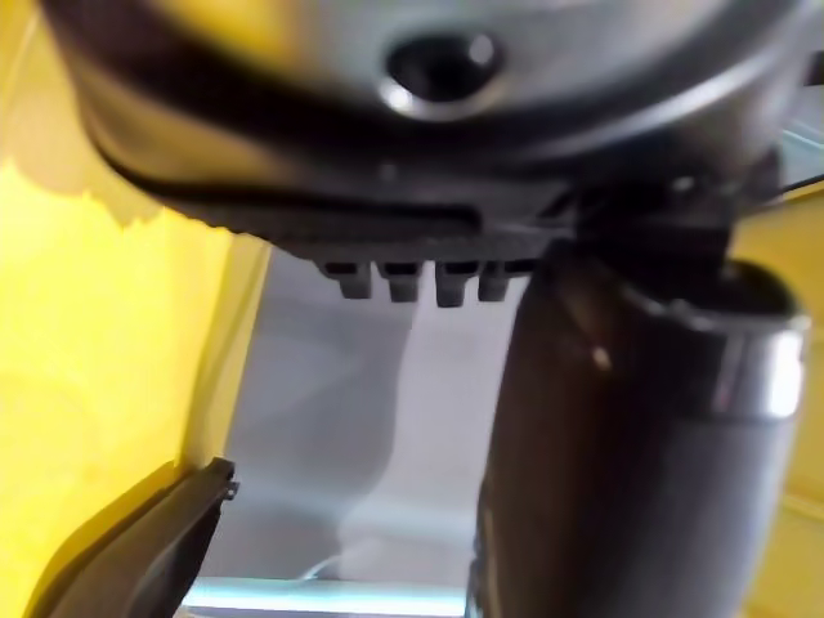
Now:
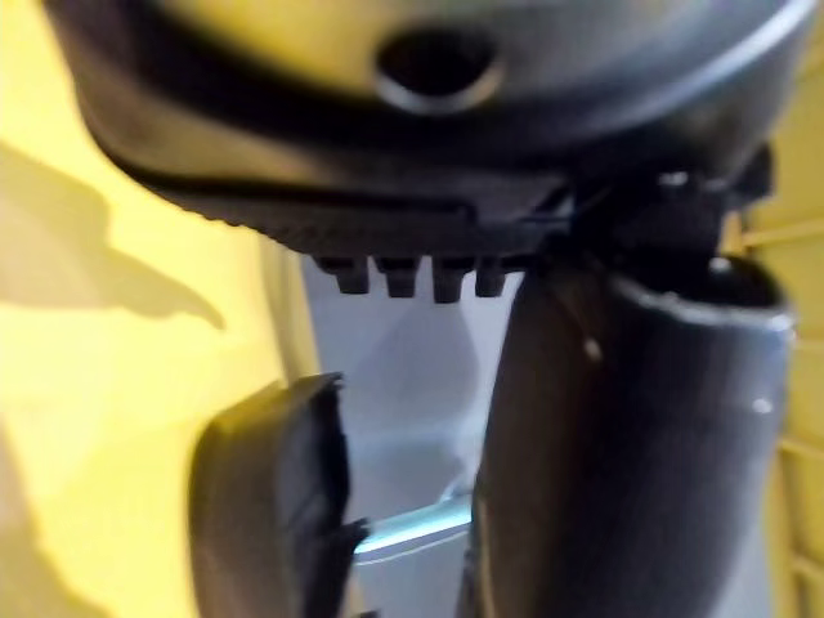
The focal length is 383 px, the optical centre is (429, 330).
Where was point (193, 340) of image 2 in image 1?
[102, 455]
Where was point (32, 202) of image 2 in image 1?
[15, 399]
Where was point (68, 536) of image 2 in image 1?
out of view
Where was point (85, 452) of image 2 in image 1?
out of view
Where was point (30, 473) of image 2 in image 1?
out of view
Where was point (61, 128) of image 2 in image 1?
[63, 318]
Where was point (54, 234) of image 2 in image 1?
[22, 418]
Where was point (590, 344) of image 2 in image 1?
on the gripper
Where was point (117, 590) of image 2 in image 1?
out of view
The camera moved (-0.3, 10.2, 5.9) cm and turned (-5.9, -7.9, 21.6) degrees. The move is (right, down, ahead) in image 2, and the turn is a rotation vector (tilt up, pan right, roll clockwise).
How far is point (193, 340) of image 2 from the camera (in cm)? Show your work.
In image 1: (102, 455)
Lens distortion: small
Without the rotation = (102, 455) rotated by (5.9, 7.9, -21.6) degrees = (245, 492)
Disparity in y = 492 - 340 = 152 px
Pixels from centre = 492 - 330 = 162 px
Depth = (focal length * move down - pixels from centre * move ahead) / disparity = (383 * 10.2 - 162 * 5.9) / 152 = (3906.6 - 955.8) / 152 = 2950.8 / 152 = 19.4 cm
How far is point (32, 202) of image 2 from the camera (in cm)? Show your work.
In image 1: (15, 399)
Lens distortion: small
Without the rotation = (15, 399) rotated by (5.9, 7.9, -21.6) degrees = (162, 471)
Disparity in y = 471 - 202 = 269 px
Pixels from centre = 471 - 330 = 141 px
Depth = (focal length * move down - pixels from centre * move ahead) / disparity = (383 * 10.2 - 141 * 5.9) / 269 = (3906.6 - 831.9) / 269 = 3074.7 / 269 = 11.4 cm
